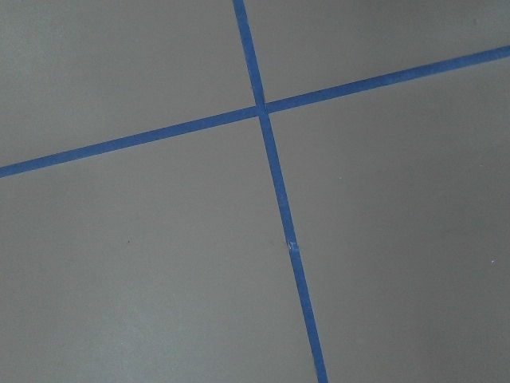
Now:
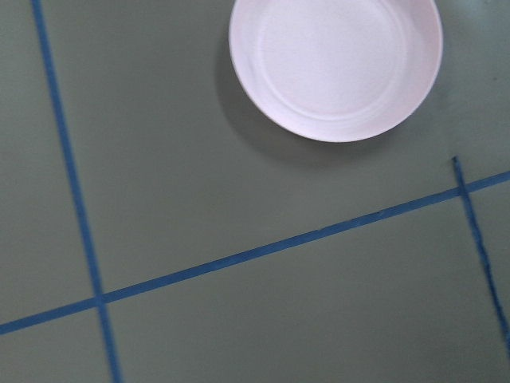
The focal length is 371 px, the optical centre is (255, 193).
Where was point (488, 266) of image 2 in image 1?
out of view
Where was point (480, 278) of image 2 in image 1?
out of view
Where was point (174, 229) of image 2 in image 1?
[340, 37]
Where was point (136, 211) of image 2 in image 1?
[298, 13]
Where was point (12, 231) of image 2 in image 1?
[161, 31]
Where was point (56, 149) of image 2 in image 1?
out of view
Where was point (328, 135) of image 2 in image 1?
out of view
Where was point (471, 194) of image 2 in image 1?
out of view
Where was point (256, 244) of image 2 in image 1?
[433, 61]
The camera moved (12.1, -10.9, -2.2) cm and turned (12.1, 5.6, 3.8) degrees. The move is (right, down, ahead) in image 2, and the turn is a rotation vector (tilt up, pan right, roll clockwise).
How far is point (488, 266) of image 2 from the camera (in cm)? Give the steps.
Match in image 1: out of view, so can't triangulate
Depth ≈ 40.4 cm
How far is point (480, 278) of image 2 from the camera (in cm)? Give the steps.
Match in image 1: out of view, so can't triangulate
Depth ≈ 40.2 cm
